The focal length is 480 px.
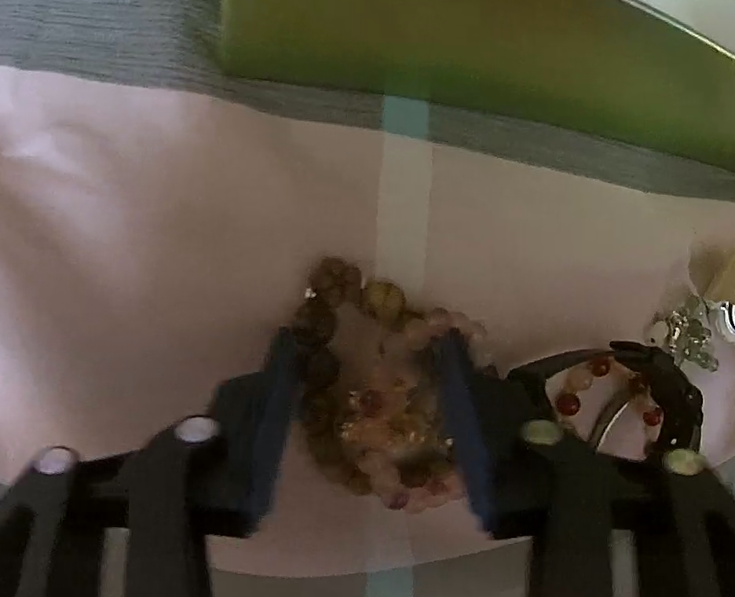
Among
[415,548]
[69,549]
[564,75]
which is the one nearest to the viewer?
[69,549]

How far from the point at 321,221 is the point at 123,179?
5.7 cm

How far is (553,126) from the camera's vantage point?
157 millimetres

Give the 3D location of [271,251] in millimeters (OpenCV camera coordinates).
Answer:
(-26, -12, 129)

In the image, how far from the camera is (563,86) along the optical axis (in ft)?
0.407

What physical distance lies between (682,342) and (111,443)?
212 mm

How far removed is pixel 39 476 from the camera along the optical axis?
0.211ft

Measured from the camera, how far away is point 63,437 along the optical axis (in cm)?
11.0

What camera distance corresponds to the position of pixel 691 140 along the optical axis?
0.158 metres

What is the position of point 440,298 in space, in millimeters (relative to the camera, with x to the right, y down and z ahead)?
(22, 0, 143)

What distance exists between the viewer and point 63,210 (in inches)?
4.38

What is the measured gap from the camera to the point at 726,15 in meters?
0.195

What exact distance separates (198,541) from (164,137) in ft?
0.341

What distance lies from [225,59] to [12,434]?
12.2cm

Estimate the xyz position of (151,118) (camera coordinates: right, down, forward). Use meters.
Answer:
(-0.061, -0.048, 0.118)

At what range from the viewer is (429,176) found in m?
0.142

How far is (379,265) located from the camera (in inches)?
5.41

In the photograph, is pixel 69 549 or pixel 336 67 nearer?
pixel 69 549

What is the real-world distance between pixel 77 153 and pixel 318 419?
3.86 inches

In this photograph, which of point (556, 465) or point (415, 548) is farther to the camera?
point (415, 548)

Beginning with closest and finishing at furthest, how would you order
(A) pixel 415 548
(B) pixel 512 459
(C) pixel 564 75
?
(B) pixel 512 459, (C) pixel 564 75, (A) pixel 415 548
